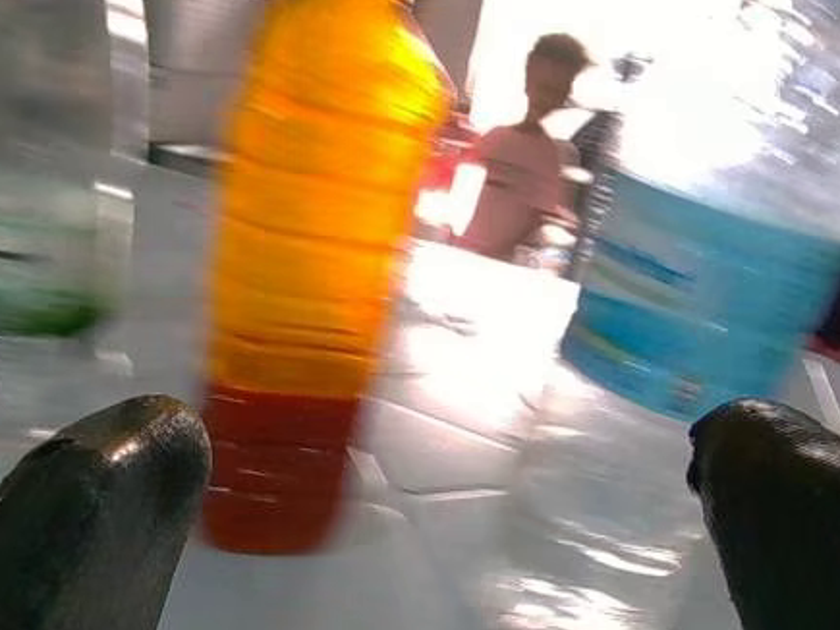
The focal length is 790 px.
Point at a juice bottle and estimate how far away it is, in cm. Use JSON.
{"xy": [302, 256], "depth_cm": 21.8}
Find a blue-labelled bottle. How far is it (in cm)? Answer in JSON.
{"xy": [696, 314], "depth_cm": 18.6}
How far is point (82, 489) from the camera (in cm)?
6.9
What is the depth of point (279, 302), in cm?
22.4
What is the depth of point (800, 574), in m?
0.076
